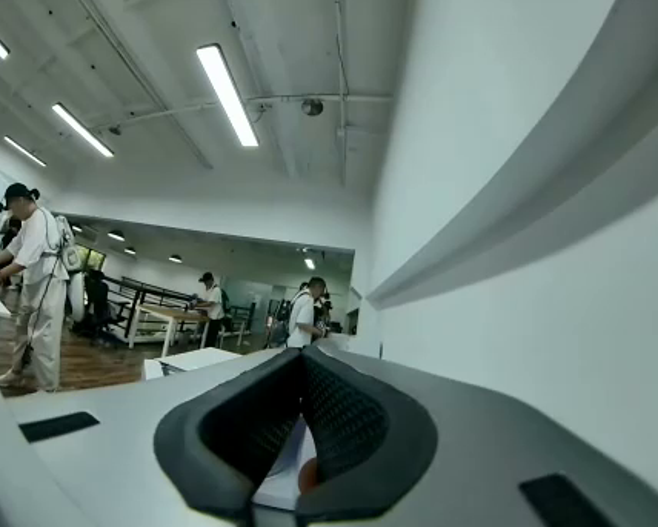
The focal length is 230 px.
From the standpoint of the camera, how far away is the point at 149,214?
3.30 metres

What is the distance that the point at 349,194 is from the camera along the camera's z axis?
3232 millimetres

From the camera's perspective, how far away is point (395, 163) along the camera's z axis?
1578 millimetres

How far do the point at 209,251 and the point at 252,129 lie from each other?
142.21 inches

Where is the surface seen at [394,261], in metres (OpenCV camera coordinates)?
(0.408, -0.005, 1.440)

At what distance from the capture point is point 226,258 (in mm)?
4883

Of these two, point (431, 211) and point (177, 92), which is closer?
point (431, 211)

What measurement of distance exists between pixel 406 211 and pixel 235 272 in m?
4.37

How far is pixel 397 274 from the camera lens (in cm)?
142.5

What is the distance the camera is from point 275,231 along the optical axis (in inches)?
124.38

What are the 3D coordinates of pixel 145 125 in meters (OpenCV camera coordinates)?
(-2.836, -2.090, 2.554)

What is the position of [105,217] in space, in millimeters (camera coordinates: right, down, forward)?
(-4407, -787, 3338)

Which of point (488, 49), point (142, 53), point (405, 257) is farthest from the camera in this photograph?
point (142, 53)

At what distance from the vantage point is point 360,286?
296.9 centimetres

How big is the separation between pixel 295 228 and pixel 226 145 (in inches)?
64.36

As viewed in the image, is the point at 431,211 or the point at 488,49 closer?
the point at 488,49

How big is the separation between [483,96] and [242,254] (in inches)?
199.75

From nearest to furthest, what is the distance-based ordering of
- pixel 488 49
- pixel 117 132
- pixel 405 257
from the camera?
1. pixel 488 49
2. pixel 405 257
3. pixel 117 132

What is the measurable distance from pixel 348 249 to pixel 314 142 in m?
1.45

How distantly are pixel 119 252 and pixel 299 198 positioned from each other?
4956 mm

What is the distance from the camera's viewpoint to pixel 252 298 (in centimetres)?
514.2

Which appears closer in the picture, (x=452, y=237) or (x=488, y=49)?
(x=488, y=49)

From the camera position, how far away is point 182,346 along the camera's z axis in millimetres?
3856
